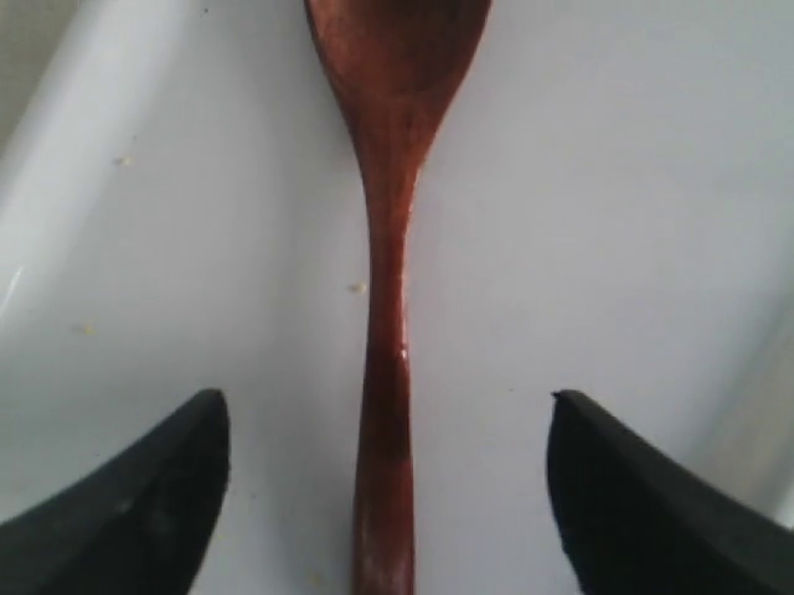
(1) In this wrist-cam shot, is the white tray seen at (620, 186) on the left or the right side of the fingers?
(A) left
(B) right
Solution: (B)
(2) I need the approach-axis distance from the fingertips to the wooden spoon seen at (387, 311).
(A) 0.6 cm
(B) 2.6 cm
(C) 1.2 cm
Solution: (B)
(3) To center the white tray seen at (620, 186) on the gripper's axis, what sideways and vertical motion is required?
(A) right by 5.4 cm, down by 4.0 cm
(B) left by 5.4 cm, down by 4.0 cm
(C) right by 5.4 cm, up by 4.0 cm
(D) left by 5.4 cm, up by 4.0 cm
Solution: (C)
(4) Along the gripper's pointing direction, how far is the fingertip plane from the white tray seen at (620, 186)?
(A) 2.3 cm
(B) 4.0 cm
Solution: (B)
